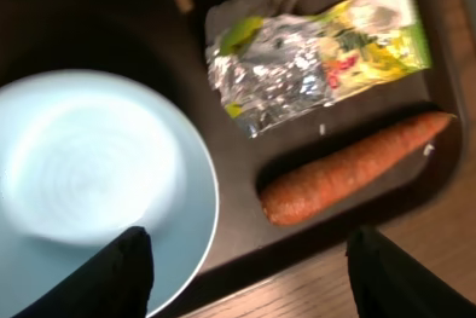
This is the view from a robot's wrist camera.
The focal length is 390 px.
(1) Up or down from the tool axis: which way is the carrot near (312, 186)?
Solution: In the gripper frame, the vertical direction toward the carrot near (312, 186) is down.
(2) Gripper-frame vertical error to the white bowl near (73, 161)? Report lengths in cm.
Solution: The TCP, moving up or down in the gripper frame to center on the white bowl near (73, 161), needs to go 4.6cm down.
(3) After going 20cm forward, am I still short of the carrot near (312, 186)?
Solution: Nope
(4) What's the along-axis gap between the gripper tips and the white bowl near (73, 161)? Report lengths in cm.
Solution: In the pointing direction, the distance still to close between the jaws and the white bowl near (73, 161) is 10.4cm.
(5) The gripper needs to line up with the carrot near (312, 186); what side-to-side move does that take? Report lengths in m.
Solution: The TCP must translate sideways to align with the carrot near (312, 186), by 0.036m to the right.
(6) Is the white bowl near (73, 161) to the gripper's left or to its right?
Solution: For alignment with the white bowl near (73, 161), the direction of travel is left.
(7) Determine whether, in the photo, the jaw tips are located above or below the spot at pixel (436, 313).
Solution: The jaw tips appear above the spot at pixel (436, 313) in the photo.
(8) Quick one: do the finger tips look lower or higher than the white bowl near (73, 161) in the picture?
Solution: In the picture, the finger tips appear lower than the white bowl near (73, 161).
